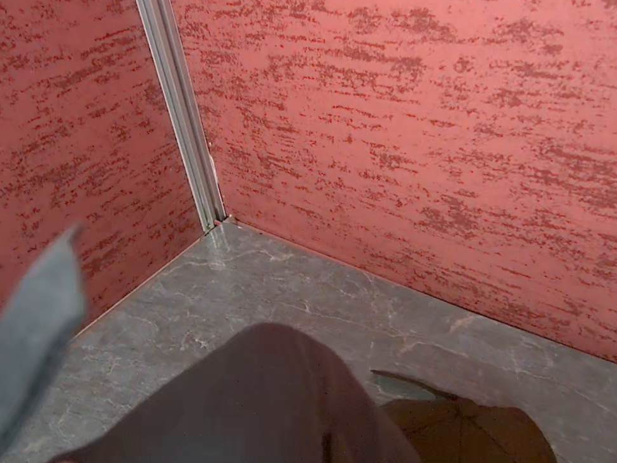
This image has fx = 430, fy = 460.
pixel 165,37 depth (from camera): 61.6cm
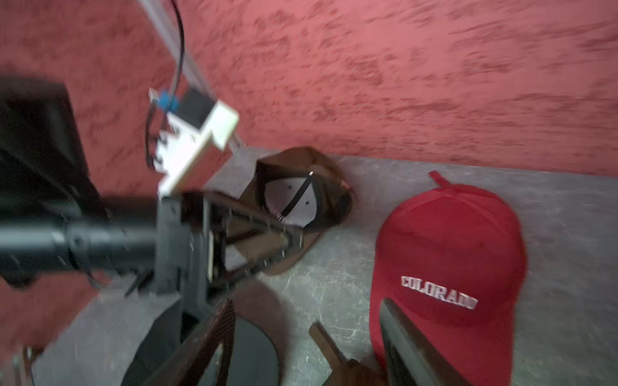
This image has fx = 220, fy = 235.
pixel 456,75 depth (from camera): 35.5cm
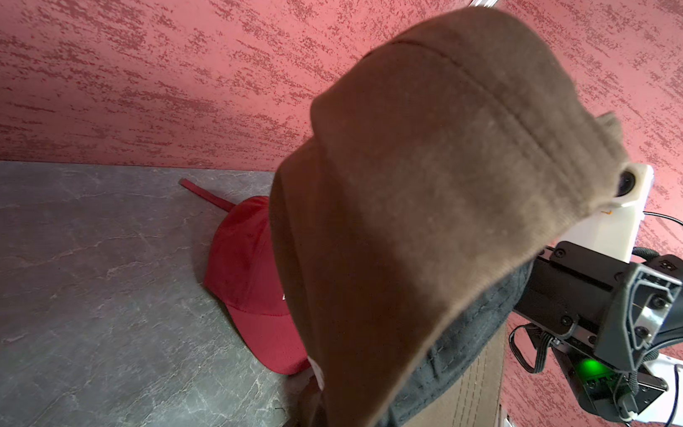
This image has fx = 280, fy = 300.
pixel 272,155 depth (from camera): 66.1cm
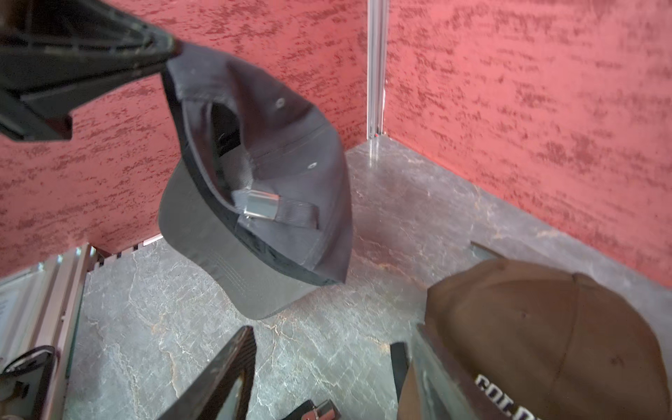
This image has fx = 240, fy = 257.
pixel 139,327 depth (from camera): 34.8cm
